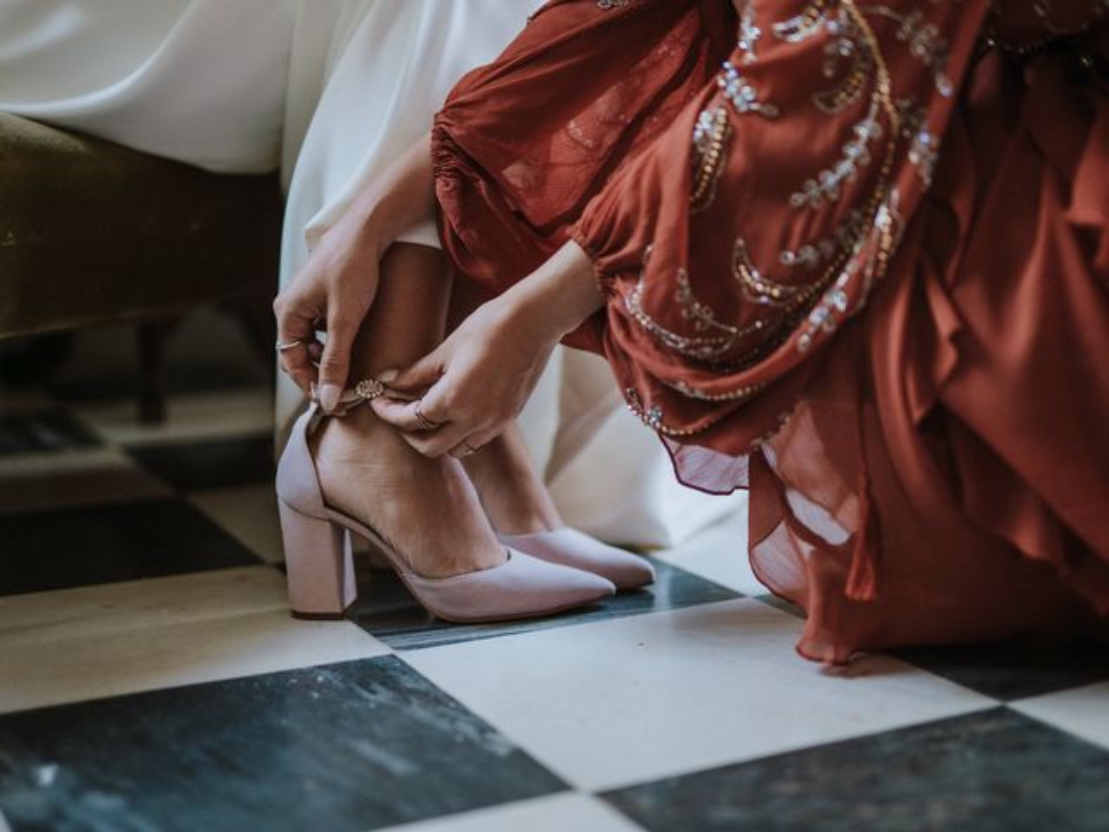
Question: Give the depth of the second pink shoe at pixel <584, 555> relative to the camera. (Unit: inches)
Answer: Estimated at 67.0 inches.

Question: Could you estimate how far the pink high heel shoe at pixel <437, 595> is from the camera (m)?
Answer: Looks like 1.607 metres.

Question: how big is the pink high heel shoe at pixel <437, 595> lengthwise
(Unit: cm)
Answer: 22.9 centimetres end to end.

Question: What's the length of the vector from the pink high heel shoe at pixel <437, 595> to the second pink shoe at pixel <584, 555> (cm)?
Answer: I get 13.9 centimetres.

